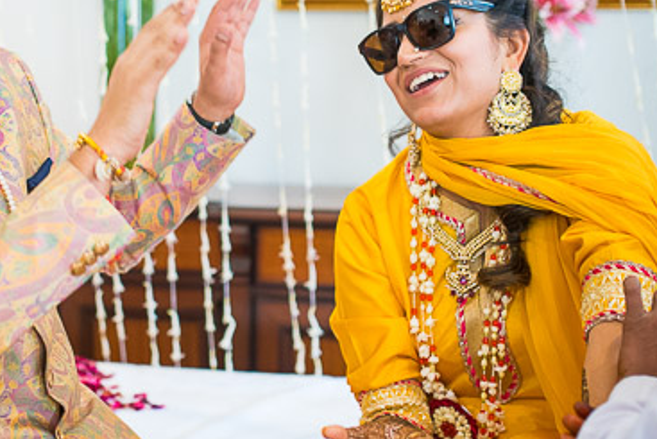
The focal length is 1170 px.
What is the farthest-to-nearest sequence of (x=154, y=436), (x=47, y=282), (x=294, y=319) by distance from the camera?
(x=294, y=319), (x=154, y=436), (x=47, y=282)

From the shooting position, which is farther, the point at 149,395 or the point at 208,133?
the point at 149,395

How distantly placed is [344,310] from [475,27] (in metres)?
0.48

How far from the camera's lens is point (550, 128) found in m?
1.77

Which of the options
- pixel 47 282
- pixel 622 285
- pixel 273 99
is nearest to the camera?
pixel 47 282

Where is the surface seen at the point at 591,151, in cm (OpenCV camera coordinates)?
(38, -10, 173)

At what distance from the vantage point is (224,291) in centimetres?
344

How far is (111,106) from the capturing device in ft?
4.46

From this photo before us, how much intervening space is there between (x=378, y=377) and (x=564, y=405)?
0.86 ft

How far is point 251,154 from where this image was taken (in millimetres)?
4068

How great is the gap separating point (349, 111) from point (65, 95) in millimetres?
1005

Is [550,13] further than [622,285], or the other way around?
[550,13]

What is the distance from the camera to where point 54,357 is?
1.64m

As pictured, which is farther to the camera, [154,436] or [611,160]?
[154,436]

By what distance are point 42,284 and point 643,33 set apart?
2.91 metres

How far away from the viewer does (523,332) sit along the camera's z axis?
173 centimetres

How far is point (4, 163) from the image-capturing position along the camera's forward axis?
5.54 feet

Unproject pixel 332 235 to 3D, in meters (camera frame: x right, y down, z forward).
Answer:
(0.01, 0.05, 3.45)

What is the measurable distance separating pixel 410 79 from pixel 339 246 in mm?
287

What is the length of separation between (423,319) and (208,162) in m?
0.40

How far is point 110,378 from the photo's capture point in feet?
8.24

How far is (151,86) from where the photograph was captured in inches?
53.5

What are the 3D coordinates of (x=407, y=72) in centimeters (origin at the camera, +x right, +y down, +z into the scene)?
(12, -22, 178)
